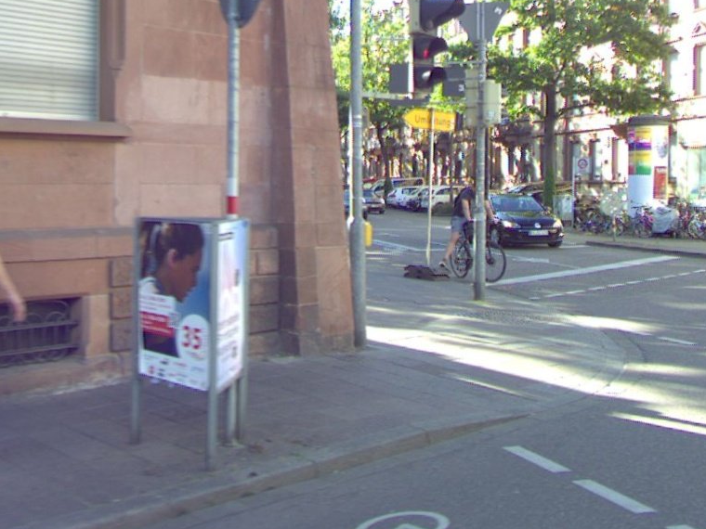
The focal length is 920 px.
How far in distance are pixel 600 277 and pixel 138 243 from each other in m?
13.0

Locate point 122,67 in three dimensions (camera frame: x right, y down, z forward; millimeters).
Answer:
(-1757, -1444, 6774)

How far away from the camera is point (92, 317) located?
21.8 ft

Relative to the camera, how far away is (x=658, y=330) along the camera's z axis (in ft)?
34.8

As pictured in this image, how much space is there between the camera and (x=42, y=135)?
247 inches

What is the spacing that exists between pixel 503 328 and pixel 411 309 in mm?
1324

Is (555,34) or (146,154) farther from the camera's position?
(555,34)

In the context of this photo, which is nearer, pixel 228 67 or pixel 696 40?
pixel 228 67

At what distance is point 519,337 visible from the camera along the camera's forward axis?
31.5 ft

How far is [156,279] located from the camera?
5.09 m

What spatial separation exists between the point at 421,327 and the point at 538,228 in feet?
51.8

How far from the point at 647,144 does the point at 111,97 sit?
32.8m

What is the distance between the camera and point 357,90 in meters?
8.51

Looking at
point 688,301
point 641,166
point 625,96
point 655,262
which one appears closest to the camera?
point 688,301

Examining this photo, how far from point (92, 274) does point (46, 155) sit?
907 millimetres

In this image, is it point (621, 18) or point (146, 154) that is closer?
point (146, 154)

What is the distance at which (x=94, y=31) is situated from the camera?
6.81m

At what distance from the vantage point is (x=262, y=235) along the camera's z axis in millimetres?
7884

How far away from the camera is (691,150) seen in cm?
4485

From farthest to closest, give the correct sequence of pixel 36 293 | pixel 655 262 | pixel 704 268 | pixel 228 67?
pixel 655 262 > pixel 704 268 > pixel 228 67 > pixel 36 293

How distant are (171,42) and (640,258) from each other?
1556cm

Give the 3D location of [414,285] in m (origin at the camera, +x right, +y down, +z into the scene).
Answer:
(0.88, 0.29, 14.46)

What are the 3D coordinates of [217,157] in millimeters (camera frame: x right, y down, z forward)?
(-1127, -853, 7580)
